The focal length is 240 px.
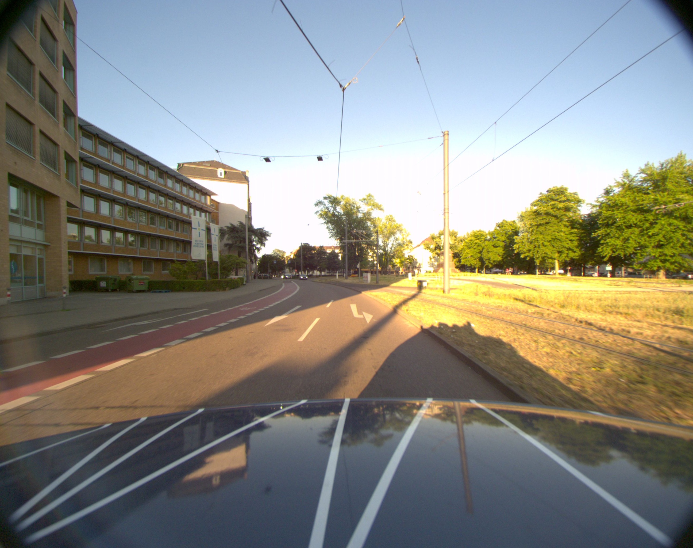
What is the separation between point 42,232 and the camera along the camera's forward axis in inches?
624

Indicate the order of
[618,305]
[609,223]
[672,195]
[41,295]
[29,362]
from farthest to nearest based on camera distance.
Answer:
[609,223]
[672,195]
[41,295]
[618,305]
[29,362]

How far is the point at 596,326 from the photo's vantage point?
711 centimetres

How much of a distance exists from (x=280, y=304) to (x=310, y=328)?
6.98 metres

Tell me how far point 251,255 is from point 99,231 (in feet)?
79.5

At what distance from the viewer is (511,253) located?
63.3 metres

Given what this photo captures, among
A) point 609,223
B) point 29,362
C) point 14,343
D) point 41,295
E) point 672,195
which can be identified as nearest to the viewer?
point 29,362

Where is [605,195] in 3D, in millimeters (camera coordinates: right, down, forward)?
(38662, -12111, 36479)

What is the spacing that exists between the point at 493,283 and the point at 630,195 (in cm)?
2606

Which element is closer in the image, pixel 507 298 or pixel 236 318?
pixel 236 318

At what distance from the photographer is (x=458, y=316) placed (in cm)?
881

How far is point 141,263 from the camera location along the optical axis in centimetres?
3028

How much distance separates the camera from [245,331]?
7.59 metres

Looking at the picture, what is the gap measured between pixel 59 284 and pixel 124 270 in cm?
1406

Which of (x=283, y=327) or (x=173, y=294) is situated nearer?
(x=283, y=327)

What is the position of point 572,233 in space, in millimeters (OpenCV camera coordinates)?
(38066, -7243, 41163)

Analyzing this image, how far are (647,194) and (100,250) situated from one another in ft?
226

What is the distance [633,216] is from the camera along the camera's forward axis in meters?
32.1

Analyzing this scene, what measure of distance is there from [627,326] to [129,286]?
2924 centimetres

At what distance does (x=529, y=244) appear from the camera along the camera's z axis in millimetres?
46393

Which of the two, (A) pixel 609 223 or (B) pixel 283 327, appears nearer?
(B) pixel 283 327

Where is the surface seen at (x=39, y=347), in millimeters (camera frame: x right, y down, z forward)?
(-8295, 1901, 6557)

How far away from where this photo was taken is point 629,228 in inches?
1322
